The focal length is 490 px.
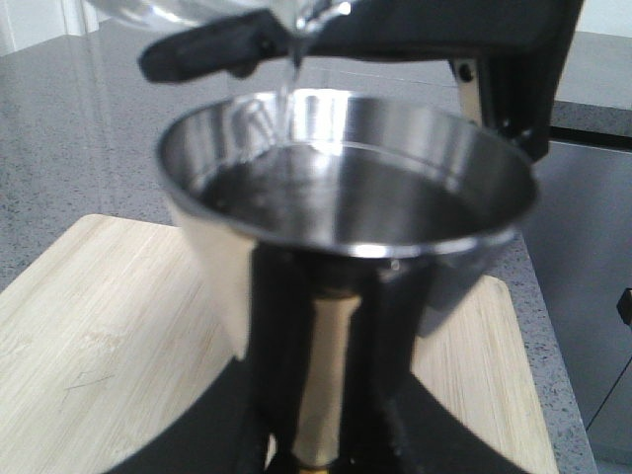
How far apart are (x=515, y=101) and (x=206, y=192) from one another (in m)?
0.080

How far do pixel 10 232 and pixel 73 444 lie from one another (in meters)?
0.194

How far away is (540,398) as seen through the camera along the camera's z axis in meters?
0.248

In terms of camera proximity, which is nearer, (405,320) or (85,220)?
(405,320)

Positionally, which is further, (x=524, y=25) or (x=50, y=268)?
(x=50, y=268)

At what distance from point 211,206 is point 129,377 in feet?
0.473

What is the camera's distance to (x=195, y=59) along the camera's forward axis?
75 millimetres

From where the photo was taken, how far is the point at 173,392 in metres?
0.218

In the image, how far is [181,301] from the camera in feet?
0.871

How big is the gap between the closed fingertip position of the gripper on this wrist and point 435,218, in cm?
4.6

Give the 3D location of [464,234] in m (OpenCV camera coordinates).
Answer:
(0.035, 0.004, 0.117)

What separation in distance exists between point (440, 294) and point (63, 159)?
0.427 metres

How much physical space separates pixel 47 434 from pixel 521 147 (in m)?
0.204

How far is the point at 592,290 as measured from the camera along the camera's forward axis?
778 millimetres

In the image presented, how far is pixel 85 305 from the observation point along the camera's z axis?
10.13 inches

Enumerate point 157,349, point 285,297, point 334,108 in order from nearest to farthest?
point 285,297
point 334,108
point 157,349

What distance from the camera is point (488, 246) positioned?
0.080 meters

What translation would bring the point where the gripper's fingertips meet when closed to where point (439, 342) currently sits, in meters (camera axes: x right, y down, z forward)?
(0.065, 0.033, 0.141)

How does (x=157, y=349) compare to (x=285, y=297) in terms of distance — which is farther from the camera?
(x=157, y=349)

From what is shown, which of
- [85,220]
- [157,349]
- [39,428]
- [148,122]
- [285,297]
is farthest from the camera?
[148,122]

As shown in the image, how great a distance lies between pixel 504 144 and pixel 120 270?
239 mm

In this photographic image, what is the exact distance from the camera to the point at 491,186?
109mm

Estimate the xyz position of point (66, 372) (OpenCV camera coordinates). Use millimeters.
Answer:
(-113, 70, 222)

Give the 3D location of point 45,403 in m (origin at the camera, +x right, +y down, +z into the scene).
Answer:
(-0.115, 0.079, 0.208)

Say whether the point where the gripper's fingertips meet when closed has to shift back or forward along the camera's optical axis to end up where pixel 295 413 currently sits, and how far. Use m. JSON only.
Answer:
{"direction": "back", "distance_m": 0.044}

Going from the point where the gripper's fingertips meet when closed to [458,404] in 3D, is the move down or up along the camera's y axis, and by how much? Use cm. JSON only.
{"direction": "down", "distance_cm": 5.3}

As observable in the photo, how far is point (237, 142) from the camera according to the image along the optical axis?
119 mm
